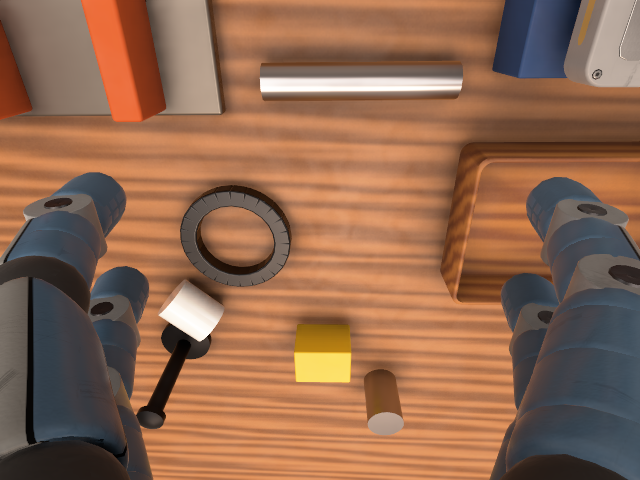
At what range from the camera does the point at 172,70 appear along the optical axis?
0.295m

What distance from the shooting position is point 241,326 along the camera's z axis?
43.9cm

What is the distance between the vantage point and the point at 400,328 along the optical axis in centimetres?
43.5

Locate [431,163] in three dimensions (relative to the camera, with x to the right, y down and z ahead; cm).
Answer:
(10.0, -6.8, 34.0)

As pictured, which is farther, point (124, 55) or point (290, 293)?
point (290, 293)

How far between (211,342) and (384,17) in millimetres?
378

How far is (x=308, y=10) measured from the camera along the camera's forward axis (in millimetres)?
285

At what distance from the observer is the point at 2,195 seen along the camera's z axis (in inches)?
14.37

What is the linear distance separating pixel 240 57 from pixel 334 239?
0.595 feet

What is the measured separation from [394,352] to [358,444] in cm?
18.3

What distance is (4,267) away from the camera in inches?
2.93

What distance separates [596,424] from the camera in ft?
0.146

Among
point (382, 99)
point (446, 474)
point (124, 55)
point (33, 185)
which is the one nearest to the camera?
point (124, 55)

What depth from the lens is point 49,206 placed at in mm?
100

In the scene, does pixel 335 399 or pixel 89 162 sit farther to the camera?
pixel 335 399

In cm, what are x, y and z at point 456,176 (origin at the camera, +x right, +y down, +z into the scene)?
(12.2, -5.7, 33.9)

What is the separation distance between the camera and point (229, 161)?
1.127ft

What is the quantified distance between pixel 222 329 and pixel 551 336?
416 millimetres

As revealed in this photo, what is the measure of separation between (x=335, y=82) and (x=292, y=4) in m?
0.066

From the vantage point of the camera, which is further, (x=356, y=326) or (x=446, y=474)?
(x=446, y=474)

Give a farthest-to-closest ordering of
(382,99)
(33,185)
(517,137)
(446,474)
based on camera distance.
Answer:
(446,474), (33,185), (517,137), (382,99)

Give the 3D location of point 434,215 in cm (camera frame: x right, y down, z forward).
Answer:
(11.0, -2.3, 36.5)

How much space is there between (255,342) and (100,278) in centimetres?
33.0
